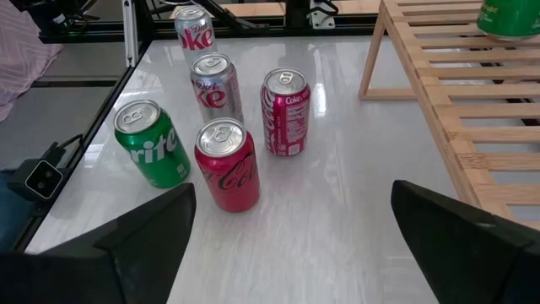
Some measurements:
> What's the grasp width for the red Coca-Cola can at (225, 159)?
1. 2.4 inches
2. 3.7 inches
1.
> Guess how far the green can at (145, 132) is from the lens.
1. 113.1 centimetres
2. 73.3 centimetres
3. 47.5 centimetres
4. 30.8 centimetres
4.
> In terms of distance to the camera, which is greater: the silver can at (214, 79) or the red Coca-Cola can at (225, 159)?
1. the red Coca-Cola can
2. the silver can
2.
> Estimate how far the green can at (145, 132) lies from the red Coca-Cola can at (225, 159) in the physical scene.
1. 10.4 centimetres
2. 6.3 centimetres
1.
